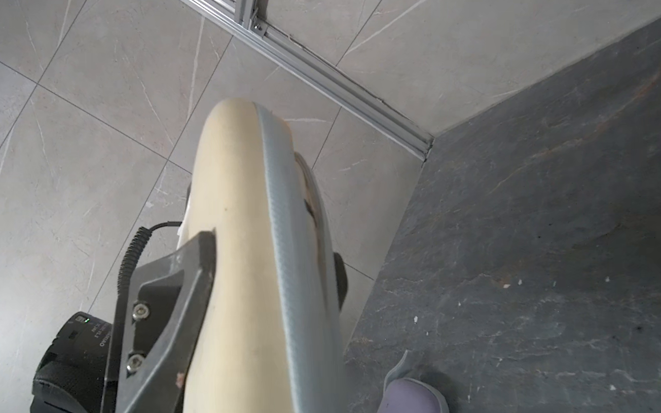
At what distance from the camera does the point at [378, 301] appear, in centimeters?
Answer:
About 58.1 cm.
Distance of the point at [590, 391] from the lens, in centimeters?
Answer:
27.0 cm.
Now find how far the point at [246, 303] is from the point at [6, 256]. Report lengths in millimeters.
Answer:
They're about 680 mm apart.
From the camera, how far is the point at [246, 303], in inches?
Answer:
Its depth is about 3.0 in.
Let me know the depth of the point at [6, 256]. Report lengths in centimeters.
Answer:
Close to 49.3 cm.
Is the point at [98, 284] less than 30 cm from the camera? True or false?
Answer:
False
